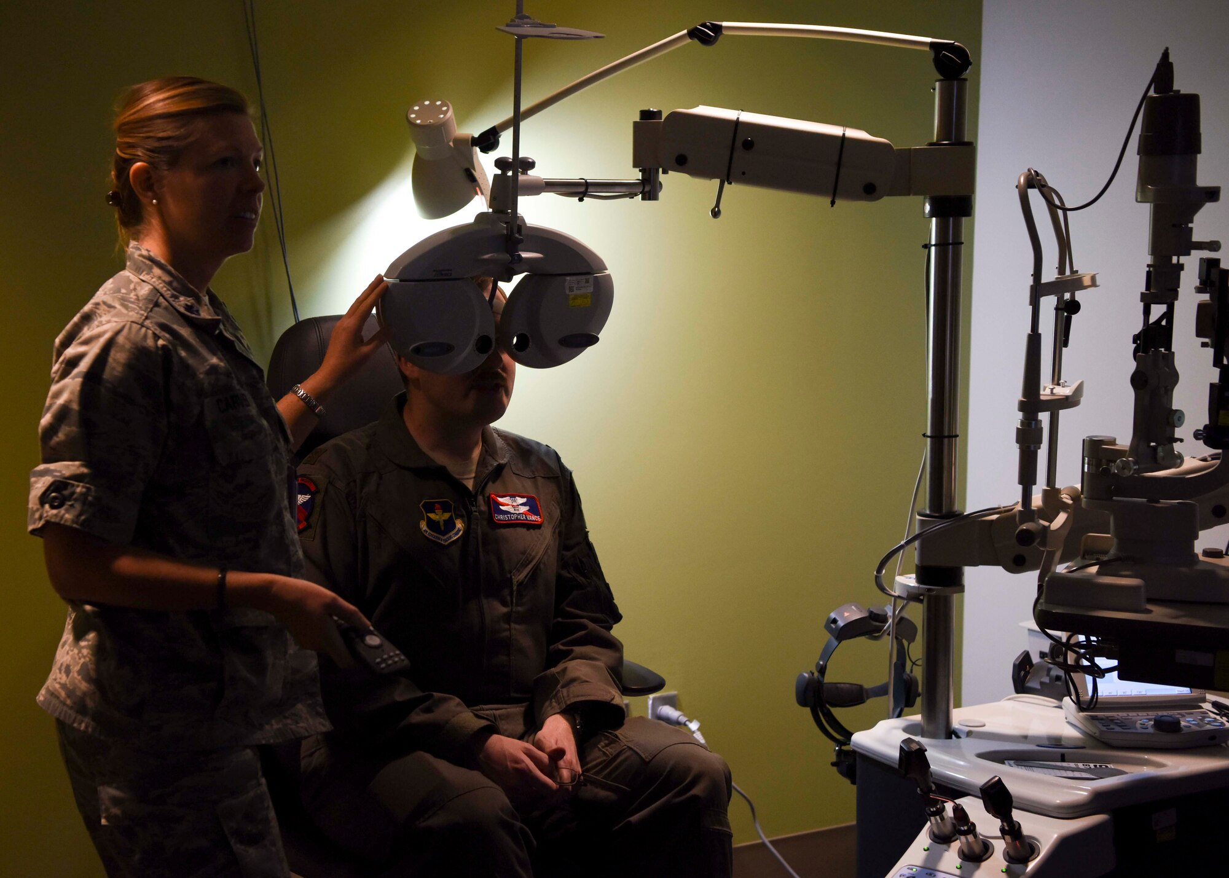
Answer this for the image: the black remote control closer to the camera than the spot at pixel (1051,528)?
Yes.
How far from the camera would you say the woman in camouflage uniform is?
7.1 feet.
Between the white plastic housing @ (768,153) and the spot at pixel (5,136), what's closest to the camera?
The white plastic housing @ (768,153).
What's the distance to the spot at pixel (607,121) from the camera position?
11.4 feet.
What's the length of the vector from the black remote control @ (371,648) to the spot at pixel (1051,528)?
3.4 feet.
